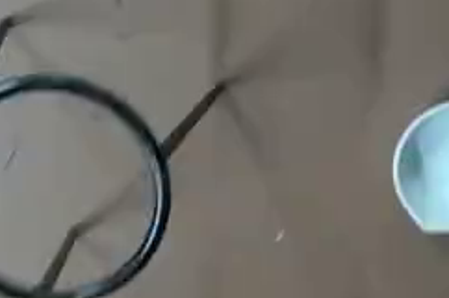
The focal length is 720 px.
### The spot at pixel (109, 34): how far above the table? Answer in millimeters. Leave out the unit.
0

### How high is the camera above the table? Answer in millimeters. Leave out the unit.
355

